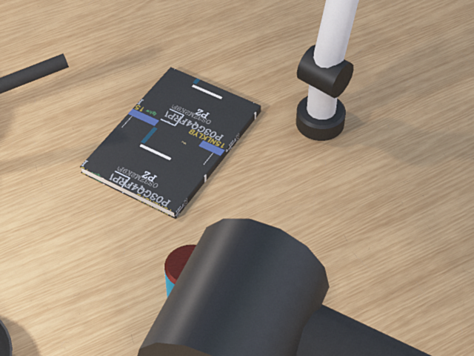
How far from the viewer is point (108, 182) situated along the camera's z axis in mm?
1460

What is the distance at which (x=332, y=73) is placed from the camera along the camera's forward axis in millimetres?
1420

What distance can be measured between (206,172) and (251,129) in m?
0.121

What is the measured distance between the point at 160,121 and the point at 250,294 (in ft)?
3.105

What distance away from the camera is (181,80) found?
158.5 cm

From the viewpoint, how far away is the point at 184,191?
1439mm

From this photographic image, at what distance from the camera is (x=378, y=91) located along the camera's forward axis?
1591 millimetres

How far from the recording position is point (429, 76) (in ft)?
5.290

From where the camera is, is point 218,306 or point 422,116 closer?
point 218,306

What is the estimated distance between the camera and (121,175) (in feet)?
4.784

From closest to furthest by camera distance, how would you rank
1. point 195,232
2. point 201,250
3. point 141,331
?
point 201,250, point 141,331, point 195,232

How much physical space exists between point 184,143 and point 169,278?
33.2 centimetres

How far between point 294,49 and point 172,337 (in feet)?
3.662

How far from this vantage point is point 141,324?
4.307 ft

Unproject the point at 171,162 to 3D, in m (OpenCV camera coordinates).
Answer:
(-0.098, -0.023, 1.474)

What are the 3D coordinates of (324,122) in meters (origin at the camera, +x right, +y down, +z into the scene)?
(0.132, -0.084, 1.499)

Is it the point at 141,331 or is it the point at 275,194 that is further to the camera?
the point at 275,194
